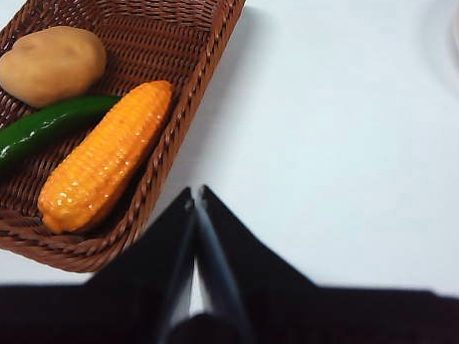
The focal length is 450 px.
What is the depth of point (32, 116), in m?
0.359
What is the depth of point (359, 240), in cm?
32.1
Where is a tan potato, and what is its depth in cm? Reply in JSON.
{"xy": [51, 65], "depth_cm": 35.8}
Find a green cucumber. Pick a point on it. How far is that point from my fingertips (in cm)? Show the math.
Where the fingertips would meet: pixel (200, 219), depth ~ 12.3 cm
Green cucumber: pixel (31, 135), depth ~ 35.0 cm
Ahead = object depth - fingertip depth = 35.0 - 12.3 = 22.7 cm
Right of the fingertips ~ -13.0 cm
Down from the fingertips ~ -1.1 cm
Distance = sqrt(ahead**2 + right**2 + down**2) = sqrt(22.7**2 + (-13.0)**2 + (-1.1)**2) = 26.2 cm
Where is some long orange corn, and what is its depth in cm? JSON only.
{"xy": [105, 158], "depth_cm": 31.3}
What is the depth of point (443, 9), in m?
0.460
